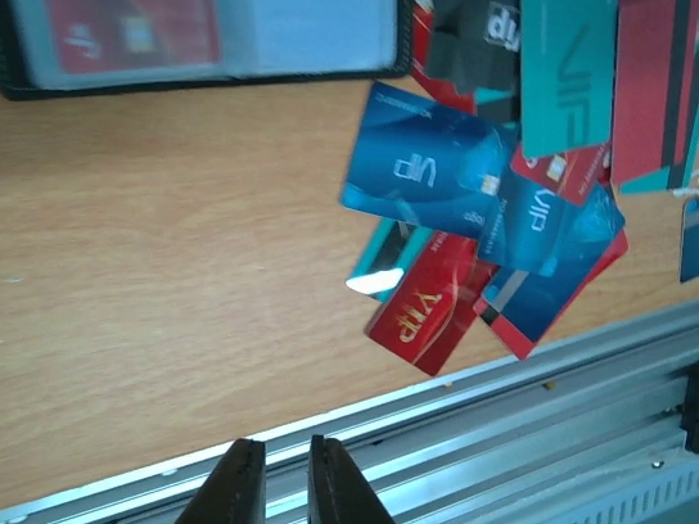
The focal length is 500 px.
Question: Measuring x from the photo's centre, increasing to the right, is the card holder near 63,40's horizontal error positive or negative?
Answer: negative

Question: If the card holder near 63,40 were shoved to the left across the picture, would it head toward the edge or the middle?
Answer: the edge

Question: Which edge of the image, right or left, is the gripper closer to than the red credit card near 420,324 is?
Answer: left

